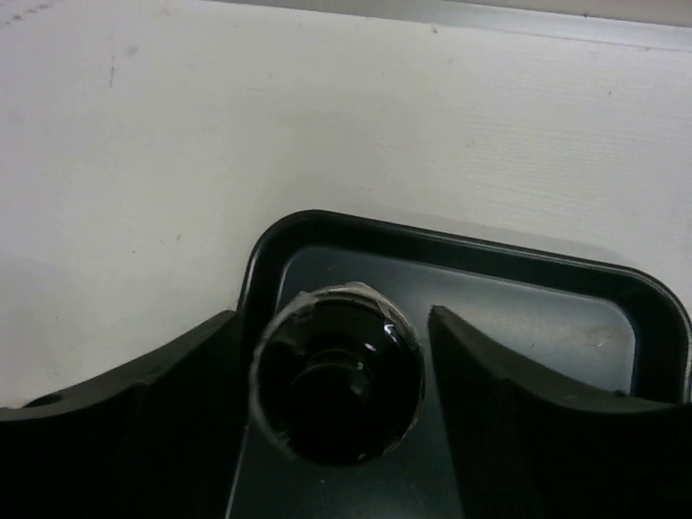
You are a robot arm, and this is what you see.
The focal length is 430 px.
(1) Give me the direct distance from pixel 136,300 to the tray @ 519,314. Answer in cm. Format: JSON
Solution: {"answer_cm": 23.7}
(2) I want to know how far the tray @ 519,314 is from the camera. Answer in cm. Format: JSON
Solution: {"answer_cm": 24.7}
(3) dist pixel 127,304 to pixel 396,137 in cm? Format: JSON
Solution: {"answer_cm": 20.3}
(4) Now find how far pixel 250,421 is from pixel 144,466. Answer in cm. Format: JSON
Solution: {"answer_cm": 18.1}
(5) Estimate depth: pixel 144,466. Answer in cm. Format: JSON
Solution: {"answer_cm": 8.1}
